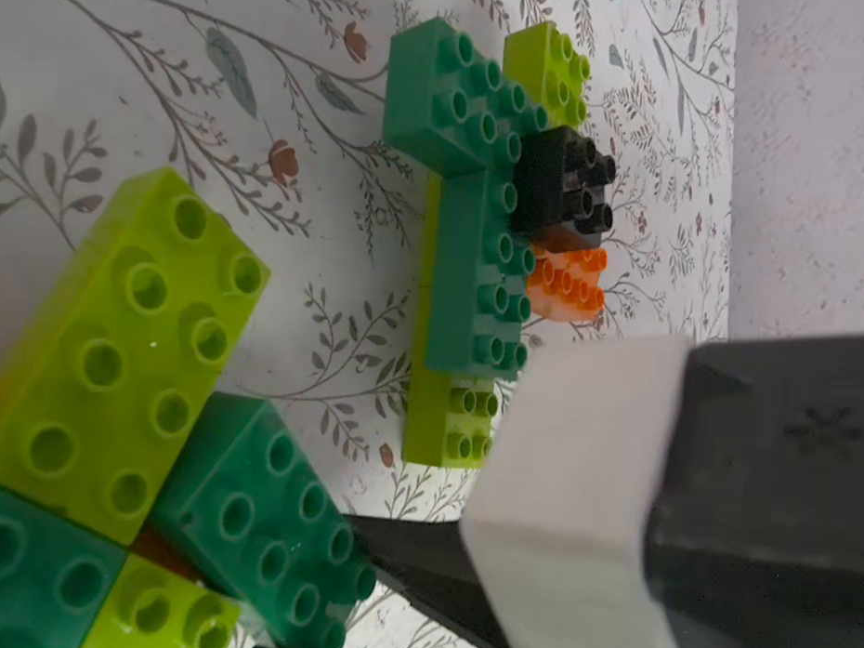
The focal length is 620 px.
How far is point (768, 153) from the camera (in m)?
0.617
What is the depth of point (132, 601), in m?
0.115
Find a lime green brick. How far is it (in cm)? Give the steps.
Position in the image: (82, 420)
Endpoints: (36, 502), (196, 197)
Size in pixels = sqrt((196 - 36)^2 + (502 - 197)^2) = 344 px
True size: about 6.1 cm
Depth = focal length * true size / size in pixels = 620 * 6.1 / 344 = 11.0 cm
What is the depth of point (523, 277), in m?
0.222
